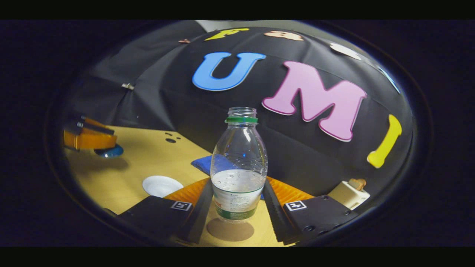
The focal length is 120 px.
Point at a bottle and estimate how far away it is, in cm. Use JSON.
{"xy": [238, 173], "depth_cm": 11.2}
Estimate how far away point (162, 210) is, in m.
0.062
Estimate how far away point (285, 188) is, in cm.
11.2
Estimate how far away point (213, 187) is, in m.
0.126
